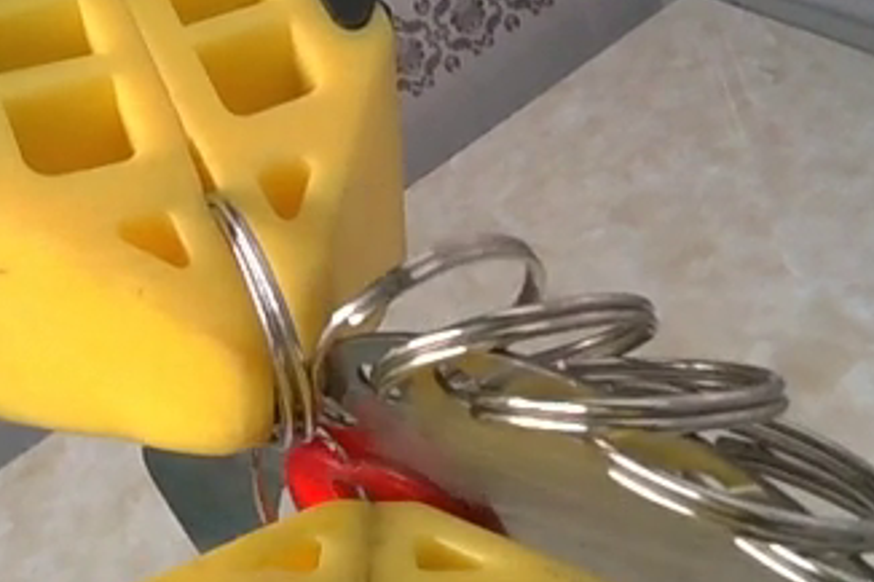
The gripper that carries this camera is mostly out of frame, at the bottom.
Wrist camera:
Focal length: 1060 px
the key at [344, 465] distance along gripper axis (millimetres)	8
